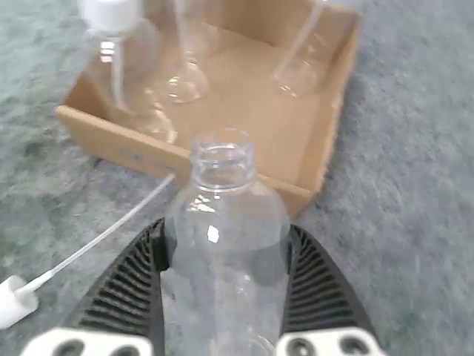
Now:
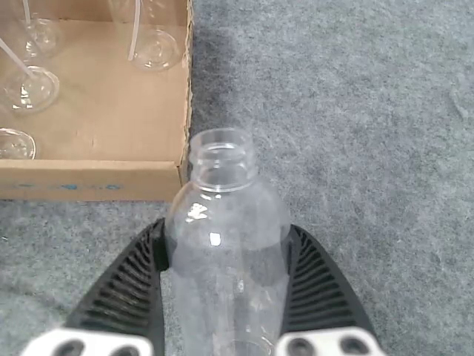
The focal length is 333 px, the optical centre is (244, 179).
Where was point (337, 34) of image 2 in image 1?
[465, 111]
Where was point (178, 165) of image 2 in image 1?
[312, 195]
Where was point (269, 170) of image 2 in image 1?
[370, 218]
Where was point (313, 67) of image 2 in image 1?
[435, 135]
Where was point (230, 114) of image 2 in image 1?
[347, 155]
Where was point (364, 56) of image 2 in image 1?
out of view
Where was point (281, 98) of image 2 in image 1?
[398, 154]
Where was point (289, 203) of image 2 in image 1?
[383, 256]
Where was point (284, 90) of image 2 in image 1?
[401, 148]
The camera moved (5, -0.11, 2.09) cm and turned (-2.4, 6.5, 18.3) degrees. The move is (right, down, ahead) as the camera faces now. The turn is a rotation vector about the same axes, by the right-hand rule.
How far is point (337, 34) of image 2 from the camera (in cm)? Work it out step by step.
Same point in image 1: (465, 111)
Lens distortion: small
Corrected for the turn = (465, 111) rotated by (2.4, -6.5, -18.3) degrees = (385, 44)
Disparity in x = 385 - 337 = 48 px
Pixels from centre = 385 - 244 = 141 px
Depth = (focal length * move right - pixels from centre * move ahead) / disparity = (333 * 5 - 141 * 2.09) / 48 = (1665 - 294.69) / 48 = 1370.31 / 48 = 28.5 cm
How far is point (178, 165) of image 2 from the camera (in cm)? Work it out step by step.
Same point in image 1: (312, 195)
Lens distortion: small
Corrected for the turn = (312, 195) rotated by (2.4, -6.5, -18.3) degrees = (273, 165)
Disparity in x = 273 - 178 = 95 px
Pixels from centre = 273 - 244 = 29 px
Depth = (focal length * move right - pixels from centre * move ahead) / disparity = (333 * 5 - 29 * 2.09) / 95 = (1665 - 60.61) / 95 = 1604.39 / 95 = 16.9 cm
